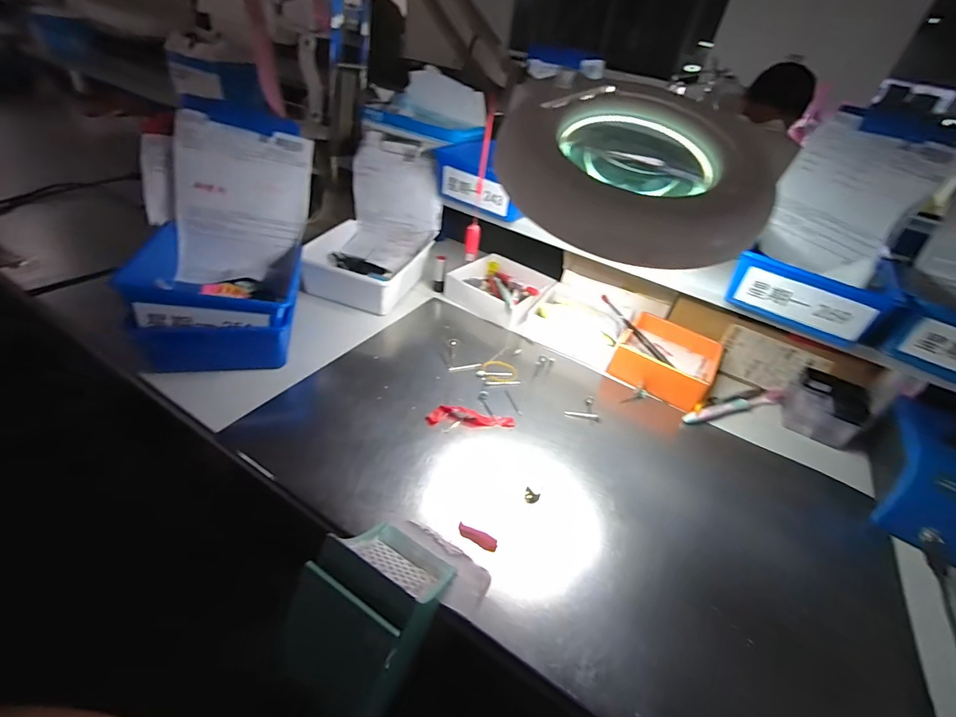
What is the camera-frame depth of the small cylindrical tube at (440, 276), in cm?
67.8
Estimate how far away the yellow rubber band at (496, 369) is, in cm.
54.4
